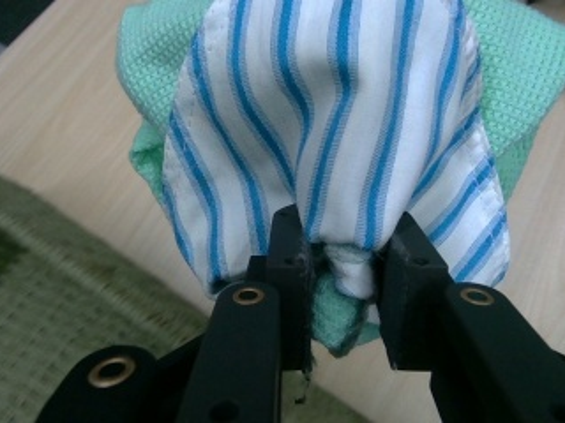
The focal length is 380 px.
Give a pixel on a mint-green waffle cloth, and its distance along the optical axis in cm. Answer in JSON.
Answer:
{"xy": [518, 71], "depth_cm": 9.6}

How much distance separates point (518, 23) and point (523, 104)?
0.077 ft

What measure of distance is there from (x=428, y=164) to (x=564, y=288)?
25.2 cm

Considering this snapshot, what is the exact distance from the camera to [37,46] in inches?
15.47

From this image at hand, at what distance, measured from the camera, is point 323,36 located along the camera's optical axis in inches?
3.05

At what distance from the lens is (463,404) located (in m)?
0.062

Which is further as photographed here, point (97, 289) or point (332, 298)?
point (97, 289)

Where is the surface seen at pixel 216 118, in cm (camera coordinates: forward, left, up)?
(9.7, 1.6, 2.3)

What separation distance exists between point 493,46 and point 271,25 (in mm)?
59

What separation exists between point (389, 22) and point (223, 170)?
5.4 centimetres

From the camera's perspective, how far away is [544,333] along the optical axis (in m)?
0.253

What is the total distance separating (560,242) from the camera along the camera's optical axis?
0.271m

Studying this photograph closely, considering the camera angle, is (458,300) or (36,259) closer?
(458,300)

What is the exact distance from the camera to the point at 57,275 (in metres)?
0.300

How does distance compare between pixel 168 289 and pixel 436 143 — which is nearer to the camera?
pixel 436 143

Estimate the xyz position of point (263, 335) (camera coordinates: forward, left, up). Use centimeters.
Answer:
(6.1, 0.3, -2.0)

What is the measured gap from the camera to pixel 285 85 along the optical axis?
8.6 centimetres

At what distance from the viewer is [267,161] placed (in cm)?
9.9
